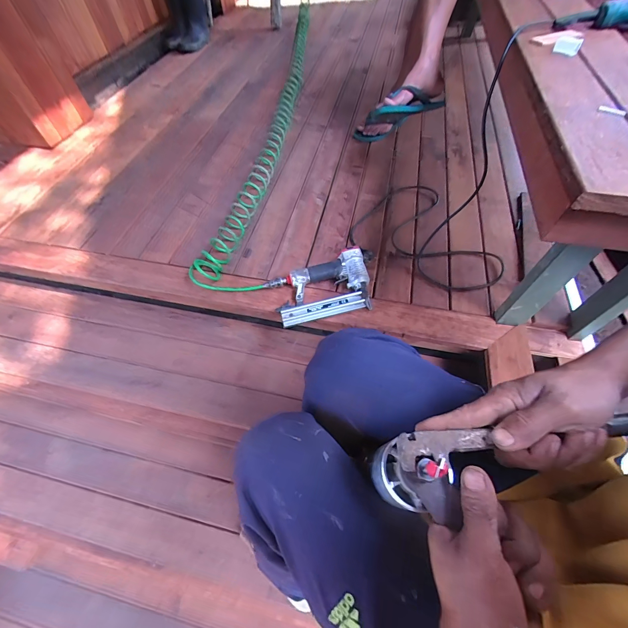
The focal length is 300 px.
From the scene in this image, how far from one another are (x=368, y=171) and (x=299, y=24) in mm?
1188

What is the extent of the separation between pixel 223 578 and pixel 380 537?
0.550 m

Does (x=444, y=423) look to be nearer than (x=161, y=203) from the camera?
Yes

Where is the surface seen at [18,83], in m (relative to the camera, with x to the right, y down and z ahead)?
(-0.915, -0.714, 0.935)

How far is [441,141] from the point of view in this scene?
40.67 inches

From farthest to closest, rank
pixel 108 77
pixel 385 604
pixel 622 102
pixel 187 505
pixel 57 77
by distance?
pixel 108 77
pixel 57 77
pixel 187 505
pixel 622 102
pixel 385 604

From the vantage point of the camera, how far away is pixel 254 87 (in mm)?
1269

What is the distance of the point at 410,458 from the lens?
25.9 cm

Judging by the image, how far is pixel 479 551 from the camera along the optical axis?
0.710 ft

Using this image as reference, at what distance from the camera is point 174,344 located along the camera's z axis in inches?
31.92

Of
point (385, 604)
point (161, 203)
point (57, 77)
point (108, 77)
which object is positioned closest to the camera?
point (385, 604)

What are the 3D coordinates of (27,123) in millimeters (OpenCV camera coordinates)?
(-951, -632, 1001)

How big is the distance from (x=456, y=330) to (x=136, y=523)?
850 mm

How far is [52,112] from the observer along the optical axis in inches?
40.81

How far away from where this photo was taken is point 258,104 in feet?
3.959

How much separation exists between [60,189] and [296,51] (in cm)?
117.4

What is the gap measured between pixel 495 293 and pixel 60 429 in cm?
117.4

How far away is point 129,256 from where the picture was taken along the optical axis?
82.4 centimetres

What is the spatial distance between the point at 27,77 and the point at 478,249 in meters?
1.474

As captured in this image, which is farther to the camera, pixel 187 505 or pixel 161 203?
pixel 161 203

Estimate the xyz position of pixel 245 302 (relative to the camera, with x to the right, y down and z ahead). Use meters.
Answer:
(-0.168, -0.028, 0.740)

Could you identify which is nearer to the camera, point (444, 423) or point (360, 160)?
point (444, 423)

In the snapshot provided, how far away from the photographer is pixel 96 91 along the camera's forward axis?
1.235 m
